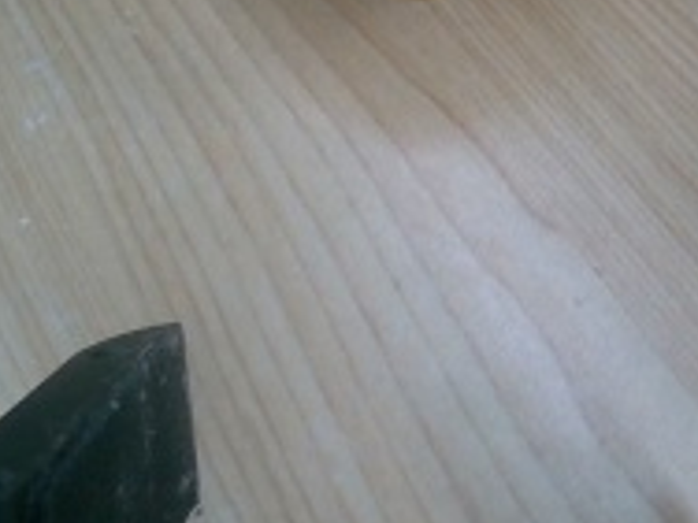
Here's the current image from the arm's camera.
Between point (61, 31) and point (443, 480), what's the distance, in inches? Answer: 5.8
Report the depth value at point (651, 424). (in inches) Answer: 5.7
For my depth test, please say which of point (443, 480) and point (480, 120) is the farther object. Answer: point (480, 120)
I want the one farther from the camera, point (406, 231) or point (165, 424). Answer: point (406, 231)
